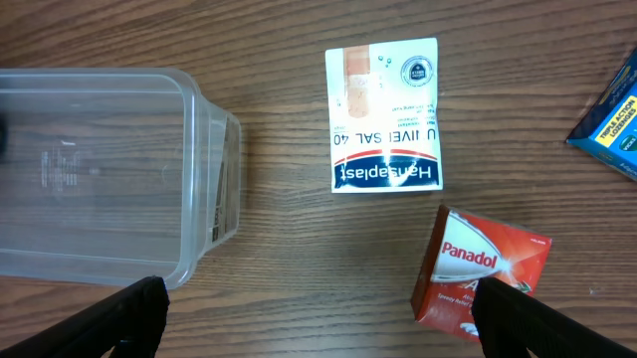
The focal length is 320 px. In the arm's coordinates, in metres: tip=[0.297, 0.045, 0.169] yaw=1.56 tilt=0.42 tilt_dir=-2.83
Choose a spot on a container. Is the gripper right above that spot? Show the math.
Container: at (120, 145)
Where the gripper would land: (346, 213)
Gap right in the picture ≈ -0.217 m
Gap up in the picture ≈ 0.059 m
Picture right, in the arm's axes = (cos(yaw), sin(yaw)) = (cos(1.56), sin(1.56)) = (0.011, 1.000)
Picture up, in the arm's axes = (-sin(yaw), cos(yaw)) = (-1.000, 0.011)
Move = gap right × picture right + gap up × picture up = -0.217 × (0.011, 1.000) + 0.059 × (-1.000, 0.011) = (-0.061, -0.216) m
Goal = tip + move = (0.297, 0.045) + (-0.061, -0.216) = (0.236, -0.171) m
Distance to move = √((-0.061)² + (-0.216)²) = 0.224 m
Lined up (within 0.02 m)? 0.224 ≥ 0.02, so no
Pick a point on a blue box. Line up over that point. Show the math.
Blue box: at (604, 133)
Where the gripper would land: (346, 213)
Gap right in the picture ≈ 0.171 m
Gap up in the picture ≈ 0.062 m
Picture right, in the arm's axes = (cos(yaw), sin(yaw)) = (cos(1.56), sin(1.56)) = (0.011, 1.000)
Picture up, in the arm's axes = (-sin(yaw), cos(yaw)) = (-1.000, 0.011)
Move = gap right × picture right + gap up × picture up = 0.171 × (0.011, 1.000) + 0.062 × (-1.000, 0.011) = (-0.060, 0.172) m
Goal = tip + move = (0.297, 0.045) + (-0.060, 0.172) = (0.237, 0.217) m
Distance to move = √((-0.060)² + 0.172²) = 0.182 m
Already lined up (within 0.02 m)? 0.182 ≥ 0.02, so no
